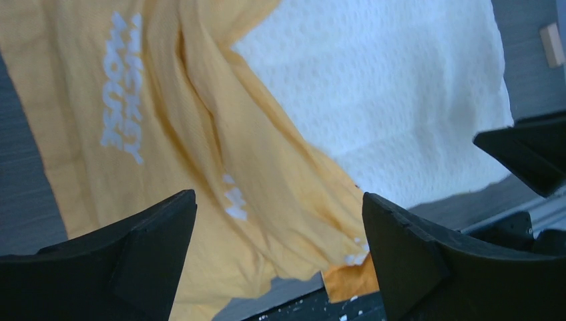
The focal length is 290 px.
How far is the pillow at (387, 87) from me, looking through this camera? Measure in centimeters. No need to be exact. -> ~34 cm.
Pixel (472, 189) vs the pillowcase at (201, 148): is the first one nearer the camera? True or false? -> False.
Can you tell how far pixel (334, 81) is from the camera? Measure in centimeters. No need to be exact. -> ~32 cm.
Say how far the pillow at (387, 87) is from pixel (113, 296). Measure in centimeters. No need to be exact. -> ~33 cm.
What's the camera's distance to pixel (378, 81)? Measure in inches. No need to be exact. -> ~13 in.
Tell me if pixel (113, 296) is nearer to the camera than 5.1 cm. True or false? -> False.
